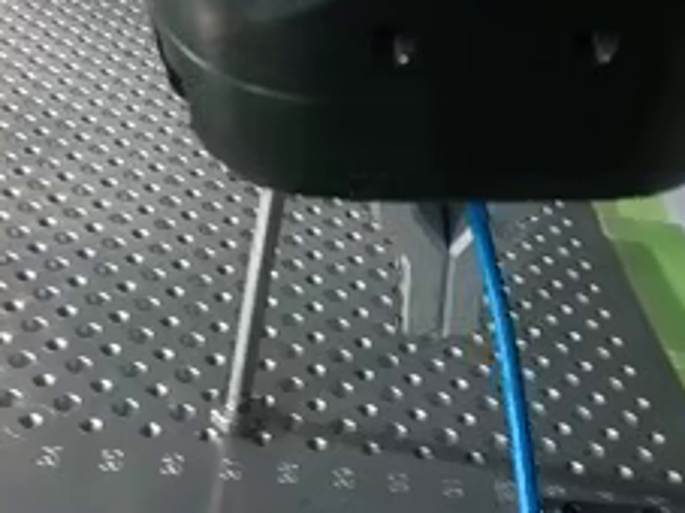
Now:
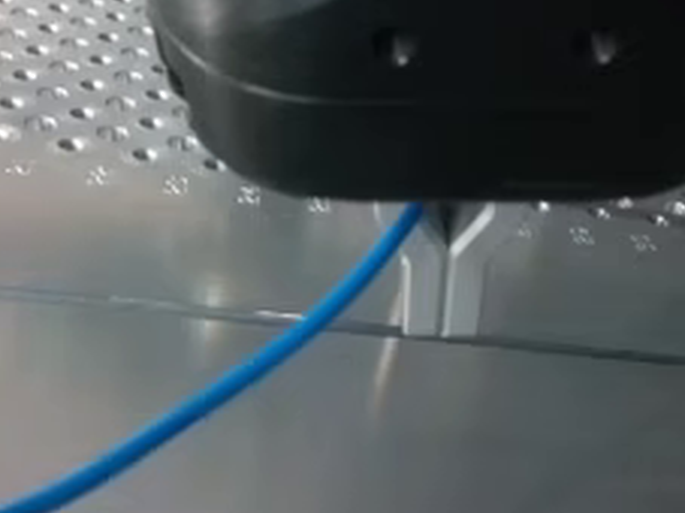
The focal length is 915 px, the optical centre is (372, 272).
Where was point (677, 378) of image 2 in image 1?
out of view
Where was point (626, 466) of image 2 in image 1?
out of view
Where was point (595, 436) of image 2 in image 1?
out of view
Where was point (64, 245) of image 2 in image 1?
out of view
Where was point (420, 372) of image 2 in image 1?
out of view
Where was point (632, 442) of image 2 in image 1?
out of view
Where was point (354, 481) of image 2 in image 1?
out of view
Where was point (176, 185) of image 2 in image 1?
out of view
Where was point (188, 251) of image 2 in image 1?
out of view
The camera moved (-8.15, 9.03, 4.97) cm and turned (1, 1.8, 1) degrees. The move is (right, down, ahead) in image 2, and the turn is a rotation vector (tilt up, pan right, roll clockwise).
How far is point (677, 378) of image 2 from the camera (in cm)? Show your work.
In image 1: out of view, so can't triangulate
Depth by eye ~ 22.5 cm
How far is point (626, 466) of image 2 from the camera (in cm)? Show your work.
In image 1: out of view, so can't triangulate
Depth by eye ~ 19.5 cm
